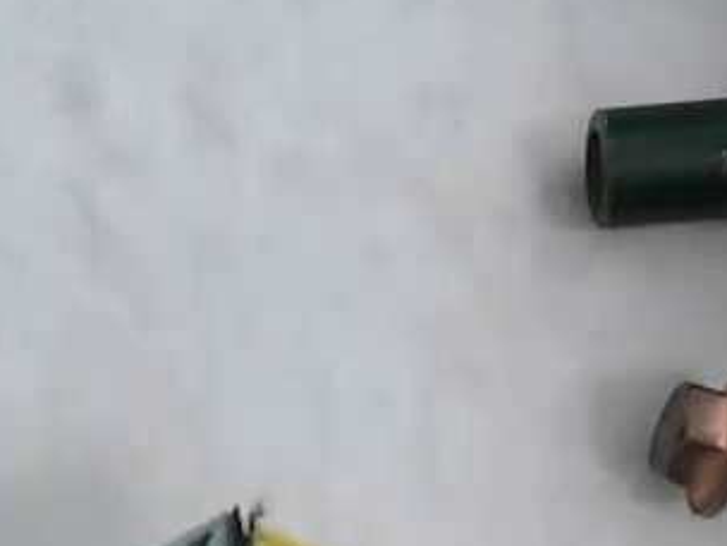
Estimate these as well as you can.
Where along the depth axis is the loose sleeve near (721,159), counting from the camera in cm? A rough figure will do. Tell me briefly.
Around 17 cm.

Looking at this photo, what's the depth of the spot at pixel (331,300) in cm? A rough figure will do. Tell me briefly.
About 19 cm.

At what distance from the camera does the spot at pixel (548,41) appear in cm? A rough figure will do. Answer in a sentence.
That's 20 cm.

Not the pixel distance, the real one: how far is the loose sleeve near (721,159) from the spot at pixel (355,144) in cm? A rough figure will do. Answer in a sentence.
My estimate is 6 cm.

What depth does the camera see the spot at pixel (355,144) at in cm? A rough figure will do. Answer in a sentence.
It's 20 cm away.

What distance separates the spot at pixel (3,173) from the camera in cm? A rough figure will do. Tell me briefly.
Around 20 cm.

does the spot at pixel (41,149) exceed 10 cm in distance from the camera
Yes or no?
yes

